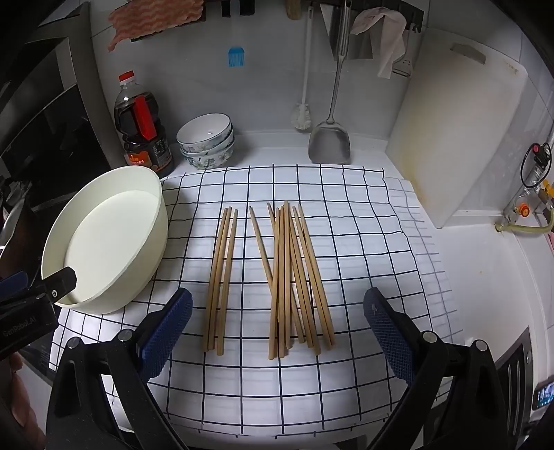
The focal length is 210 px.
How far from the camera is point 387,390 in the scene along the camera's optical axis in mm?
196

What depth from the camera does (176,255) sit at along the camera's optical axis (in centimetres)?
31.1

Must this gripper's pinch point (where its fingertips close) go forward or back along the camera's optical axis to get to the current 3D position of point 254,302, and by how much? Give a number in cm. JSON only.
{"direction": "forward", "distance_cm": 14.7}

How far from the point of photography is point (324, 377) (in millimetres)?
216

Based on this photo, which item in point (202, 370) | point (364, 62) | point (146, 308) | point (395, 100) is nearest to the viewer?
point (202, 370)

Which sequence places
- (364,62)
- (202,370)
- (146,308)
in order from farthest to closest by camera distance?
(364,62)
(146,308)
(202,370)

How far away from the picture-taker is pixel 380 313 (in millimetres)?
88

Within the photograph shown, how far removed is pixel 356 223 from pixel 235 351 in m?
0.28

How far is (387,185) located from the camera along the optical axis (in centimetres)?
40.2

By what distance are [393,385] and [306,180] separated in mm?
380

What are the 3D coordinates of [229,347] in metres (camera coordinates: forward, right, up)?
(0.238, -0.061, -0.141)

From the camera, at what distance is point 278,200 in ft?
1.26

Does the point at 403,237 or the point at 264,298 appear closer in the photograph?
the point at 264,298

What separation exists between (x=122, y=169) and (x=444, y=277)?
0.65 metres

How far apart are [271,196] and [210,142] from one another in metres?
0.15

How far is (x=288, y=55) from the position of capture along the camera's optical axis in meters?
0.32

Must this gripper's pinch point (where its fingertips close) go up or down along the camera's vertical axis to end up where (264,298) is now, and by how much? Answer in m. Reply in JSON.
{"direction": "down", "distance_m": 0.047}

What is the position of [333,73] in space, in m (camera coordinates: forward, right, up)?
(0.346, 0.119, 0.346)

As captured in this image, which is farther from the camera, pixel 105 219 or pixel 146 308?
pixel 105 219

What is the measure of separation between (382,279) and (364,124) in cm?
39.1

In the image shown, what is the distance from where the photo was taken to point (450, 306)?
0.26 metres

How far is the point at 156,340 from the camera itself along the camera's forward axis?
2.70 inches

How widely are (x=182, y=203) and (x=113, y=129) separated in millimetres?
319

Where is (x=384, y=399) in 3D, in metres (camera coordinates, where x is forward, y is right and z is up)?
(0.188, 0.137, -0.211)

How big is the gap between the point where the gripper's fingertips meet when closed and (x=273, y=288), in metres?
0.16

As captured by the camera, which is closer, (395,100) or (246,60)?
(246,60)

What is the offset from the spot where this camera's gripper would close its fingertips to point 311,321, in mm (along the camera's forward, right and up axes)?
(130, 42, -74)
